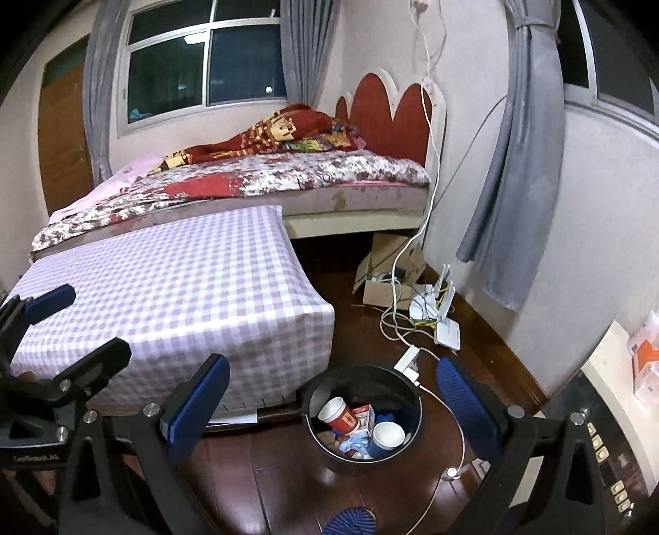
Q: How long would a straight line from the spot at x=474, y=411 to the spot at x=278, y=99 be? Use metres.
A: 2.438 meters
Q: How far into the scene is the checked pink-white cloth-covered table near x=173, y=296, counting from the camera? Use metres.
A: 0.394 meters
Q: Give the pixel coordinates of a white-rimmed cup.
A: x=388, y=436
